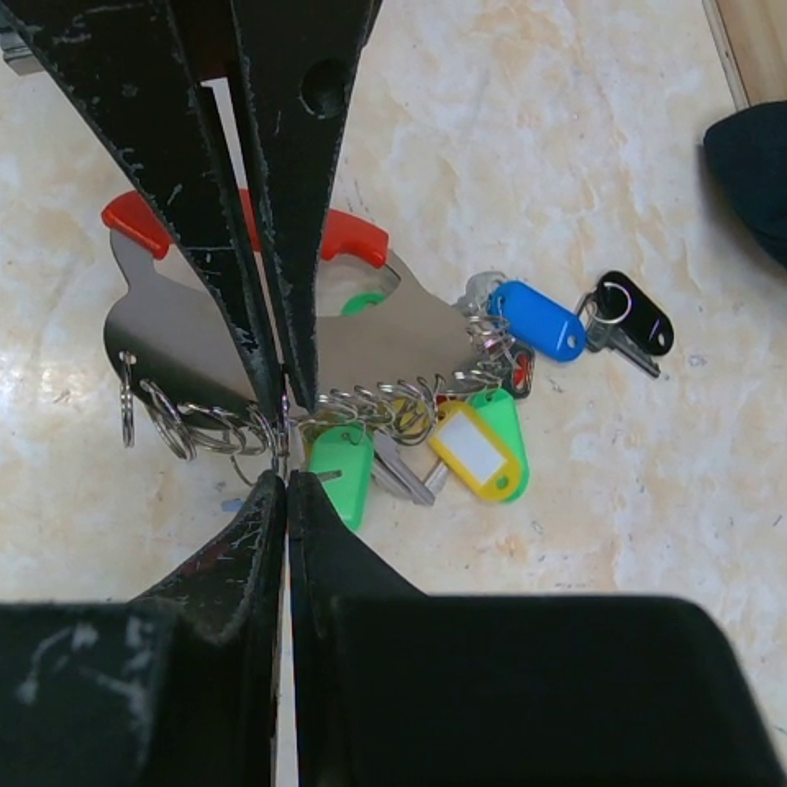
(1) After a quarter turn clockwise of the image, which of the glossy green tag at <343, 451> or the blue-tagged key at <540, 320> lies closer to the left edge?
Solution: the glossy green tag
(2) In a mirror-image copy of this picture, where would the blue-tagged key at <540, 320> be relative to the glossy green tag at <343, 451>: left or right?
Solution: left
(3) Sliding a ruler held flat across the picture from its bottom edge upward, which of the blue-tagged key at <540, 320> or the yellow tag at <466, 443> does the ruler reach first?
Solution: the yellow tag
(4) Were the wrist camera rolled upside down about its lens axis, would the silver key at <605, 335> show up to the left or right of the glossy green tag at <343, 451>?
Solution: left
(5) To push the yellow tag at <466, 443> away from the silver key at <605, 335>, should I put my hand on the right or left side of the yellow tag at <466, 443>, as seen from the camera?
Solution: right
